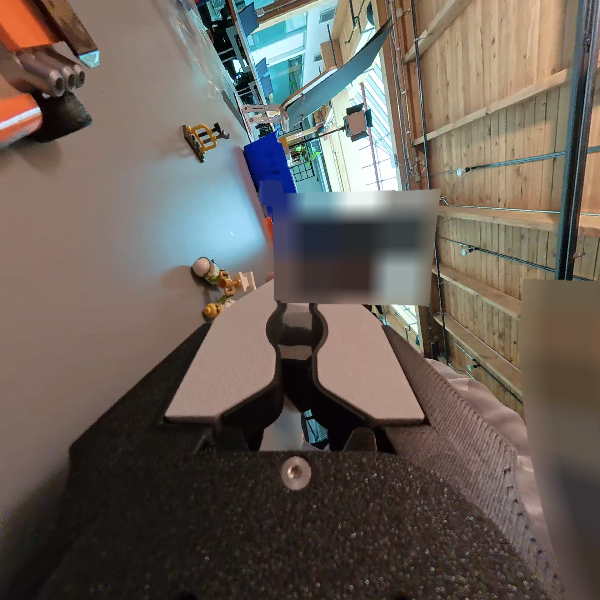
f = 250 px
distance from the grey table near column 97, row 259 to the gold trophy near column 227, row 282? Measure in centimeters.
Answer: about 9 centimeters
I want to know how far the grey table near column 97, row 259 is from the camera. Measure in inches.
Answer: about 4 inches
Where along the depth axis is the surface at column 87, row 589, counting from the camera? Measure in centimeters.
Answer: about 4 centimeters
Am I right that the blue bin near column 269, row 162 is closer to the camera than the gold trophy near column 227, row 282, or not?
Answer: no
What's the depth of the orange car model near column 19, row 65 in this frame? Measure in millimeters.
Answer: about 70 millimeters
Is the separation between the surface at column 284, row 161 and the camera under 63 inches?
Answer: yes
